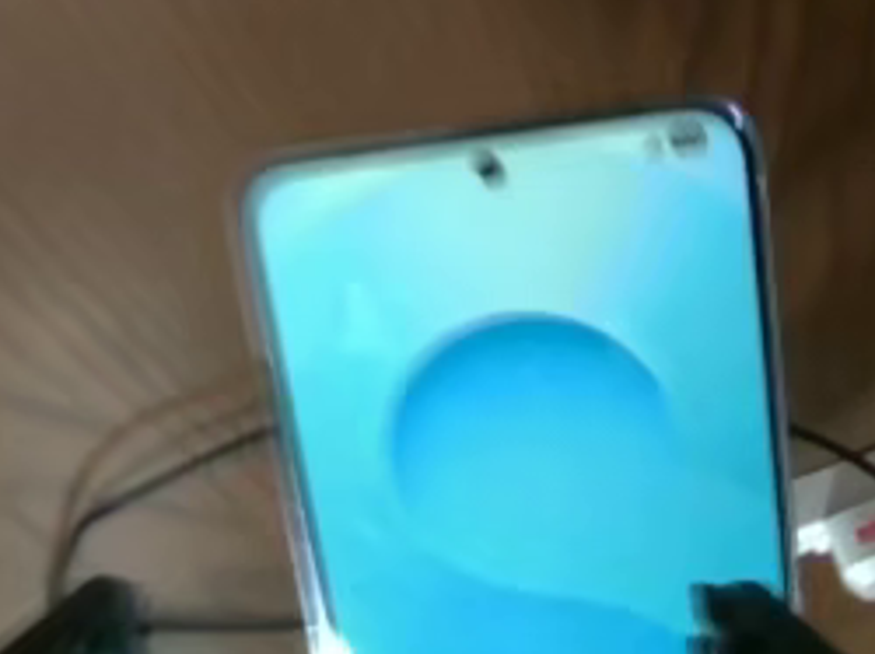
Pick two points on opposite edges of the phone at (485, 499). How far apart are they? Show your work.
Physical size ≈ 6.9 cm
Opposite edges: (294, 524), (780, 463)
Size in pixels = √((780 − 294)² + (524 − 463)²) = 490 px
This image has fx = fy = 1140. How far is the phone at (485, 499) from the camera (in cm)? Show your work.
Depth = focal length × physical size ÷ size in pixels = 1140 × 6.9 ÷ 490 = 16.1 cm
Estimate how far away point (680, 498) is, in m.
0.159
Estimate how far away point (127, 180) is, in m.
0.257
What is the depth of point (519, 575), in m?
0.164
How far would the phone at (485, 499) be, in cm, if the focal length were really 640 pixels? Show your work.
Depth = focal length × physical size ÷ size in pixels = 640 × 6.9 ÷ 490 = 9.0 cm
